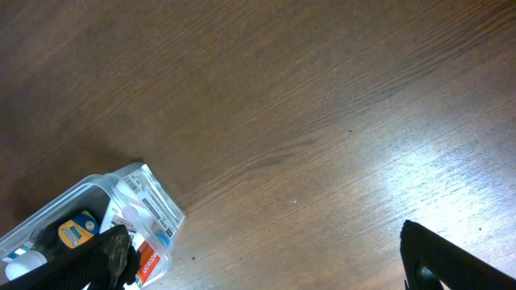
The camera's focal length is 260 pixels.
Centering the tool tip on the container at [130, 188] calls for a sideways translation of 14 centimeters to the left.
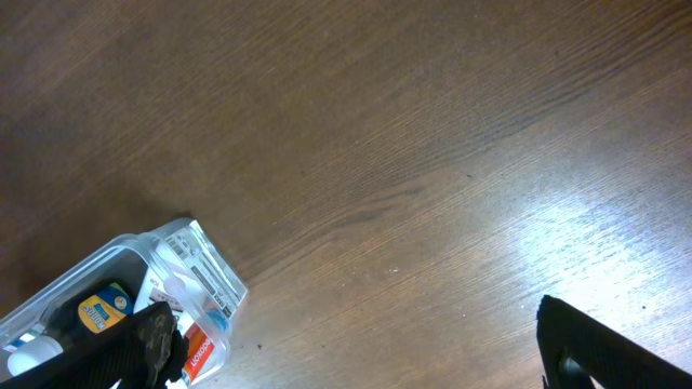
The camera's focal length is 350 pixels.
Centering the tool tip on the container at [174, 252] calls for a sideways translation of 14 centimeters to the left.
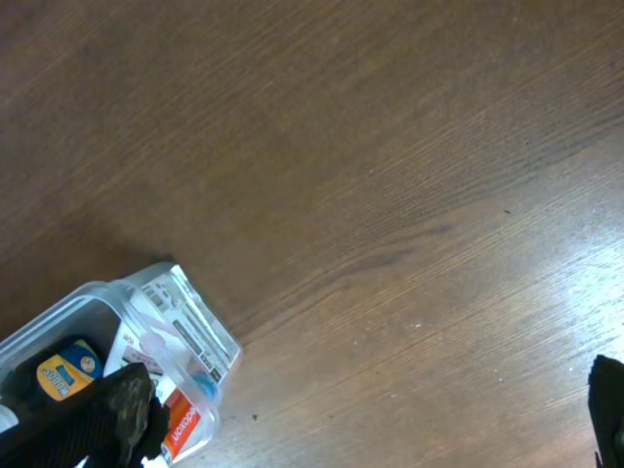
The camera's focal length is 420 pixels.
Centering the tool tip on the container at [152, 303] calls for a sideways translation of 14 centimeters to the left.
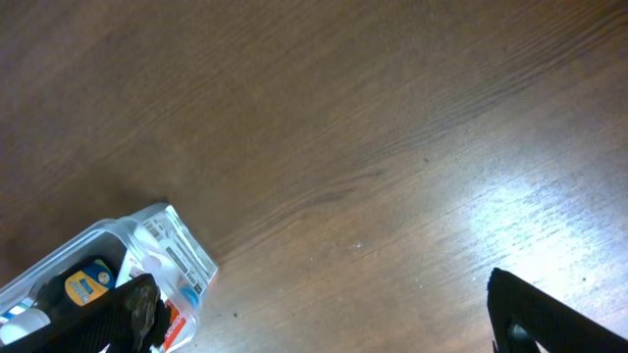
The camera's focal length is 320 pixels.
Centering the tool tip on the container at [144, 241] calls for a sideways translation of 15 centimeters to the left.
